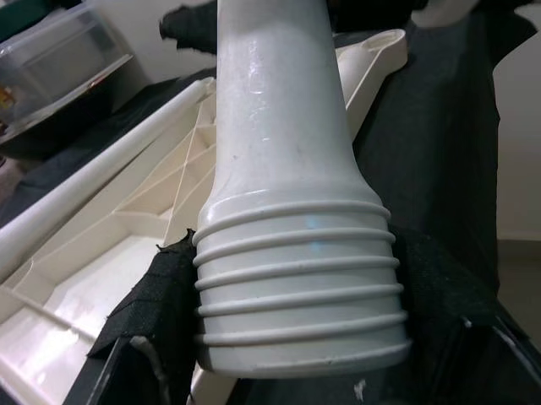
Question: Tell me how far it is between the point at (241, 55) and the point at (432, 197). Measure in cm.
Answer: 19.2 centimetres

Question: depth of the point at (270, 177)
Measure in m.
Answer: 0.077 metres

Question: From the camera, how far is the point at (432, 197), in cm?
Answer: 24.1 centimetres

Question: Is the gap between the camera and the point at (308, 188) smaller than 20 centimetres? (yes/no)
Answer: yes

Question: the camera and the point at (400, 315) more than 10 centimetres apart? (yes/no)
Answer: no

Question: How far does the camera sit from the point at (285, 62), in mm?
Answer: 92 millimetres

